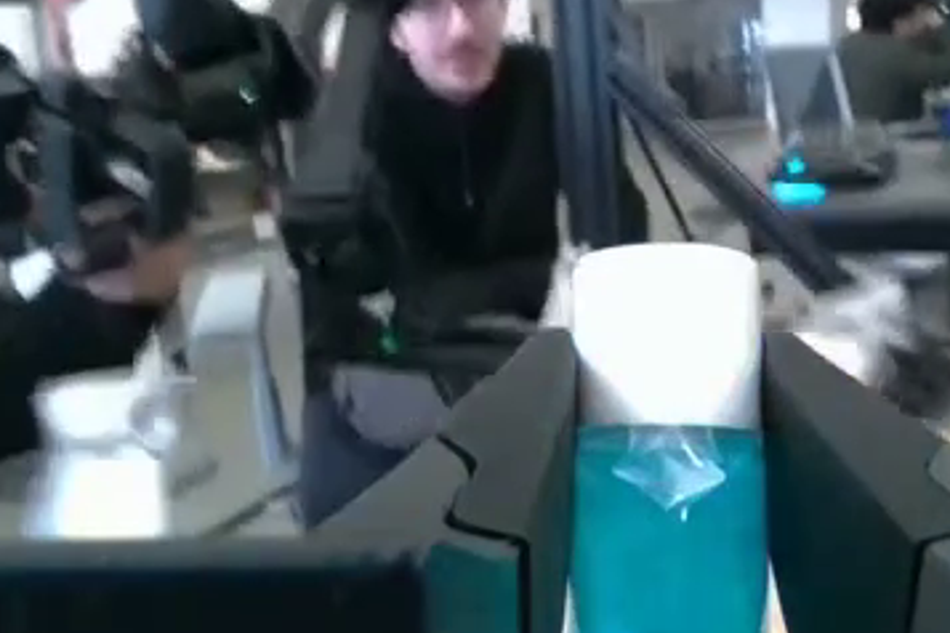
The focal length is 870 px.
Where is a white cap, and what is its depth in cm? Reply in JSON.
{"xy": [666, 293], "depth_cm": 9.3}
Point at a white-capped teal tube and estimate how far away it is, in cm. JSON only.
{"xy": [671, 546], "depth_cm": 8.6}
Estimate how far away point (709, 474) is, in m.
0.088
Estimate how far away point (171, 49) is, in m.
0.554
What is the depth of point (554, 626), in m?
0.078
